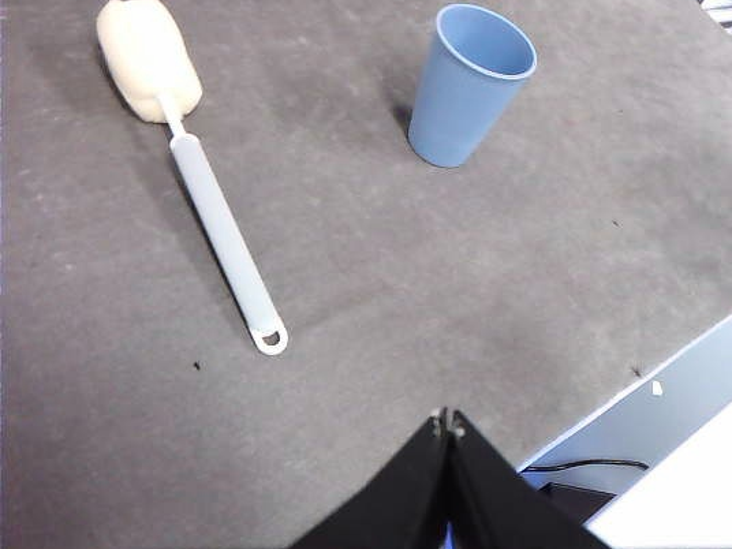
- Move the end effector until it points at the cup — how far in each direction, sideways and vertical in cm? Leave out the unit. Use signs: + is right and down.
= +2.0, -5.6
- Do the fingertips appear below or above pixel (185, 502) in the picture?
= above
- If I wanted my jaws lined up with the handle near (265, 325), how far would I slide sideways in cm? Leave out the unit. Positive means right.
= -11.1
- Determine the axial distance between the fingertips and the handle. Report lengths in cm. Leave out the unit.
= 23.7
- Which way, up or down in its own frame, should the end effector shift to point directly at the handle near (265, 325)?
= down
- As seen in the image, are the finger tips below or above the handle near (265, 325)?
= below
